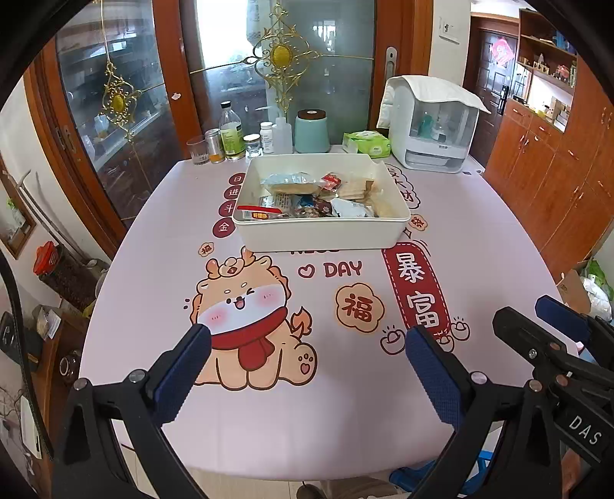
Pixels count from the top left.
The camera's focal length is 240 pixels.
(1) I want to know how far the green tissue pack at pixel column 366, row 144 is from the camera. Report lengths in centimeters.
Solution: 64 centimeters
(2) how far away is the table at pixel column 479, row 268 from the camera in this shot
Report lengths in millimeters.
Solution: 411 millimeters
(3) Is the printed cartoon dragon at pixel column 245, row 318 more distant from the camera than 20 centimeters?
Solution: yes
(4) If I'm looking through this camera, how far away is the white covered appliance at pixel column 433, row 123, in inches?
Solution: 21 inches
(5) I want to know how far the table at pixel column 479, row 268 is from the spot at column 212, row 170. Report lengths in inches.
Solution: 31 inches
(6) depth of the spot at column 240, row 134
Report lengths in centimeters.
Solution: 65 centimeters
